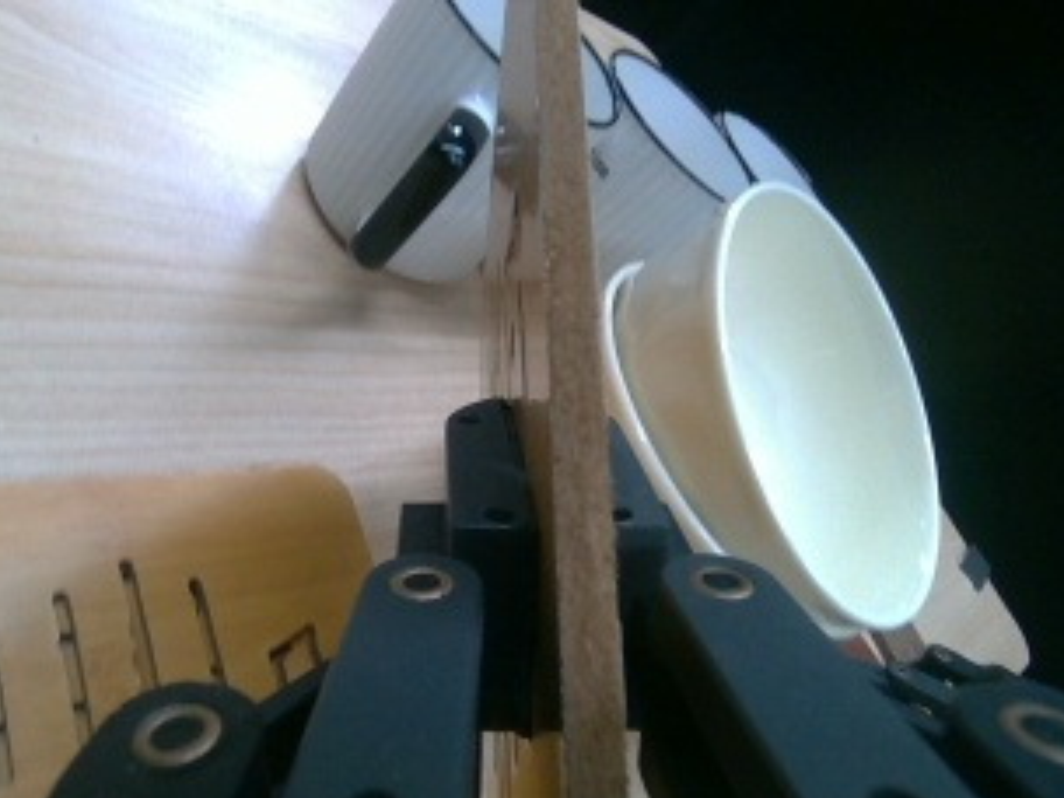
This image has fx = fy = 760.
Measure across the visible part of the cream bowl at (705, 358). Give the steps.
Actual size ~ 10.8 cm
Edges: (684, 245), (907, 617)
Size in pixels = sqrt((907 - 684)**2 + (617 - 245)**2) = 434 px
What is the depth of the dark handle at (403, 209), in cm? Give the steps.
Actual size ~ 5.7 cm
Edges: (360, 262), (478, 119)
Size in pixels = sqrt((478 - 360)**2 + (262 - 119)**2) = 185 px
Depth = focal length * actual size / size in pixels = 760 * 5.7 / 185 = 23.4 cm
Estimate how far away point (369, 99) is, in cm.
26.2
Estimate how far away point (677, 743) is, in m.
0.070
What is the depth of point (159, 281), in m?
0.233
